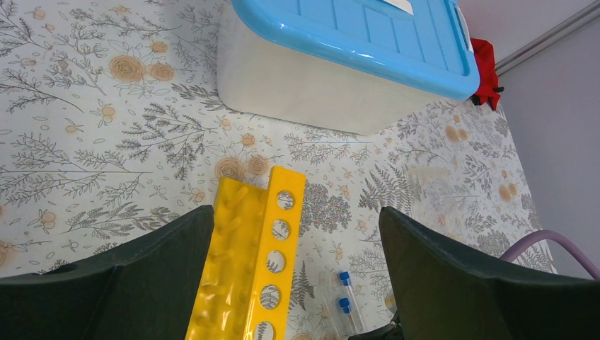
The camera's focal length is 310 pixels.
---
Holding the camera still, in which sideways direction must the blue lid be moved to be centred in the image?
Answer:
left
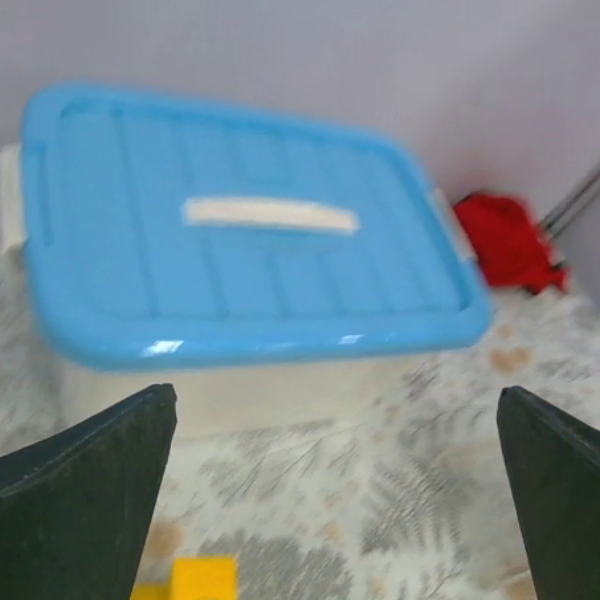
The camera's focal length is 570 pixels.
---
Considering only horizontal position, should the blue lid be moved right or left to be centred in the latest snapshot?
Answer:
right
